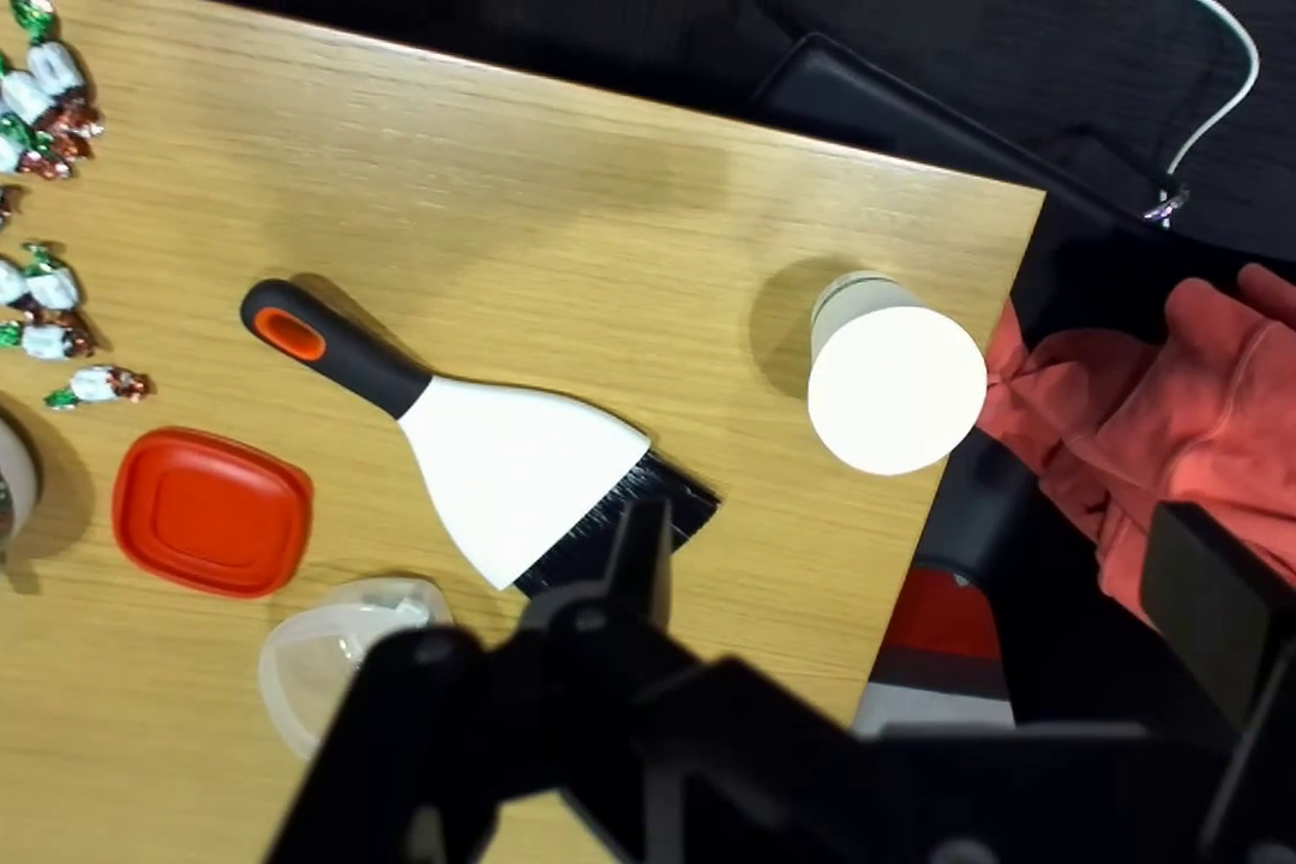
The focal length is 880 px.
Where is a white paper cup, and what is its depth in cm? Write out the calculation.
Position in the image: (895, 376)
Opposite edges: (834, 452), (930, 309)
Apparent size = √((930 - 834)² + (452 - 309)²) = 172 px
Physical size ≈ 8.7 cm
Depth = focal length · physical size / apparent size = 880 · 8.7 / 172 = 44.5 cm
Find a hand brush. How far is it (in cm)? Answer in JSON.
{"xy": [538, 463], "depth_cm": 53.2}
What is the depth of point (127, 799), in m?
0.683
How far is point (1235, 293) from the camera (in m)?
0.660
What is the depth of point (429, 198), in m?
0.482
